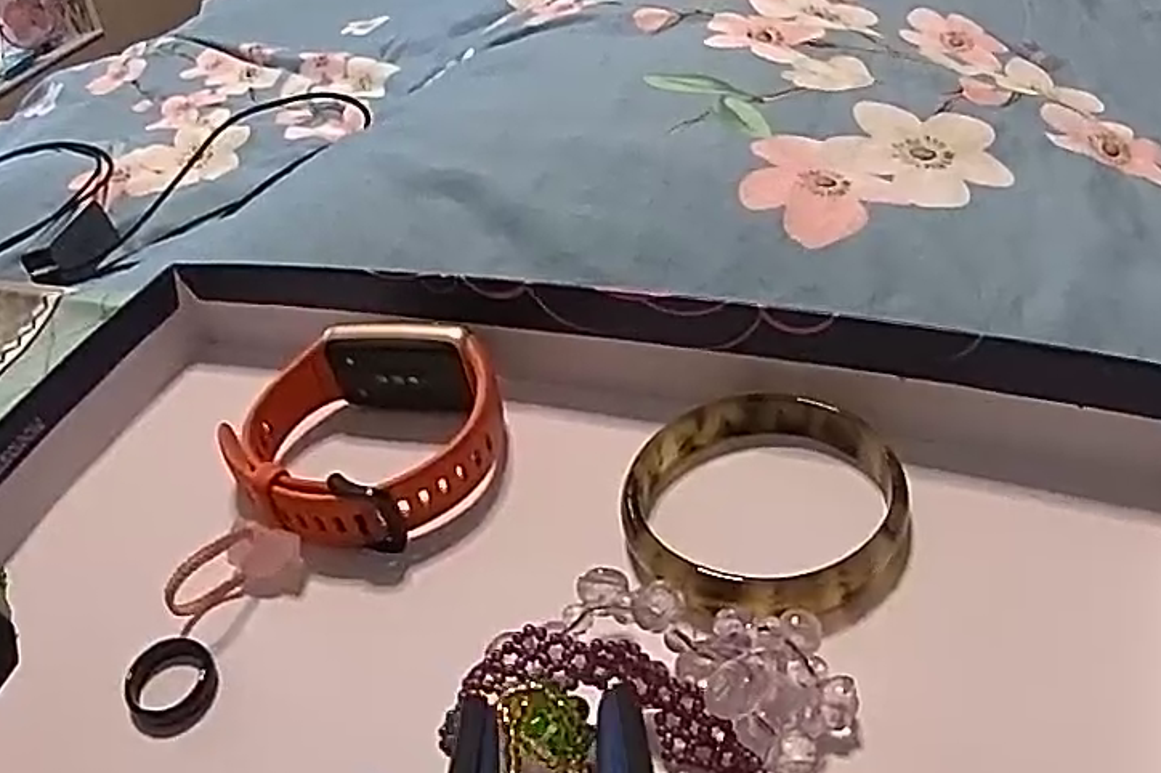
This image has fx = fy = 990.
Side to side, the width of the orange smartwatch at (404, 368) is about 66 mm.
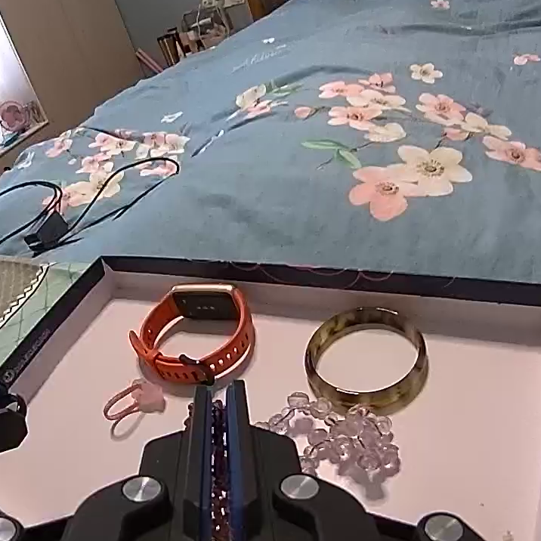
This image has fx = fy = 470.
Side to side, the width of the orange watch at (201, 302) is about 66 mm.
